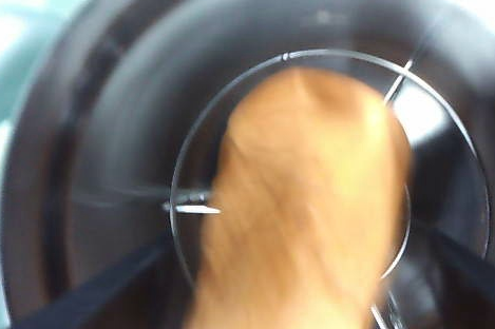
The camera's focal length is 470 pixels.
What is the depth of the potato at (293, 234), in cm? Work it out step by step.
True span ≈ 4.7 cm
Endpoints: (203, 218), (393, 252)
Apparent span = √((393 - 203)² + (252 - 218)²) = 193 px
Distance = focal length × true span / apparent span = 470 × 4.7 / 193 = 11.4 cm
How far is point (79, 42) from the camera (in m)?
0.115
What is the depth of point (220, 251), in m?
0.114
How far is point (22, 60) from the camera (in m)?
0.142
